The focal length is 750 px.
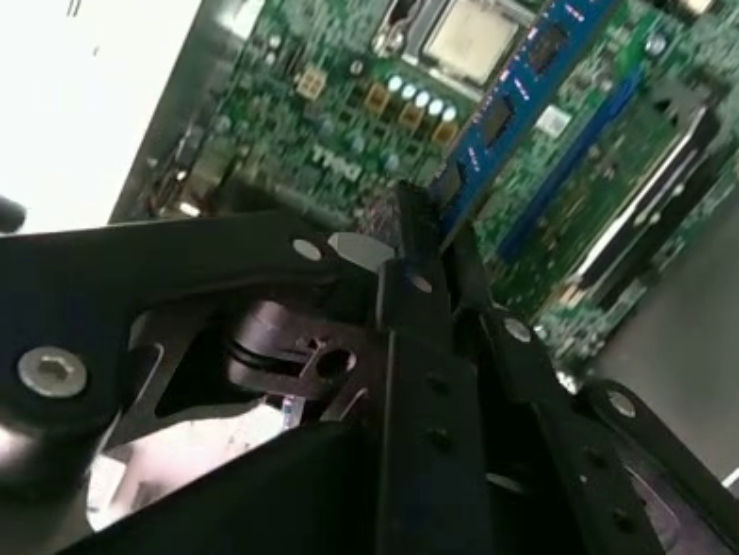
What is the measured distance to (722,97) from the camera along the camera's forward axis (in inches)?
13.72

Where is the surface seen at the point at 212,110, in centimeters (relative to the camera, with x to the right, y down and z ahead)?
(-7.6, -8.0, 36.0)

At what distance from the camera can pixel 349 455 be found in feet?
0.284

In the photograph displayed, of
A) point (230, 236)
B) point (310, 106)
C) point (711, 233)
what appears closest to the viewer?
point (230, 236)

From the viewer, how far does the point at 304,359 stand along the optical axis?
0.115m

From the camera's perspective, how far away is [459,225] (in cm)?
15.4

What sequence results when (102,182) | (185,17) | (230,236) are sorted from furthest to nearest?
(102,182) → (185,17) → (230,236)

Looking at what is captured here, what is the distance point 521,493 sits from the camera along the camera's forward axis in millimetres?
96

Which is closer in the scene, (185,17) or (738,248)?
(185,17)

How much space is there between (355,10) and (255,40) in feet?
0.157

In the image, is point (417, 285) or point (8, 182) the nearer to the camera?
point (417, 285)

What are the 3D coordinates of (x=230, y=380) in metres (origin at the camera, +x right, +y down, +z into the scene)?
(-0.020, 0.015, 0.110)

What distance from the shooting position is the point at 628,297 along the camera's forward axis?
402 millimetres

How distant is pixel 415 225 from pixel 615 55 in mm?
234

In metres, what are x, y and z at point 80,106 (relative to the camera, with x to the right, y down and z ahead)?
(-0.082, -0.049, 0.212)

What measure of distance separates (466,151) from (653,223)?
9.65 inches

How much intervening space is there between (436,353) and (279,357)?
25mm

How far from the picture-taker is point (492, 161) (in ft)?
0.499

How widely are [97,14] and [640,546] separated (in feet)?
0.608

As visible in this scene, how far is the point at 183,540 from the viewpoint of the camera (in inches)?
2.65

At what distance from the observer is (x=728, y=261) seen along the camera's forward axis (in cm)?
35.5

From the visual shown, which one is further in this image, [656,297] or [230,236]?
[656,297]

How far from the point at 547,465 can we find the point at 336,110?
285 mm
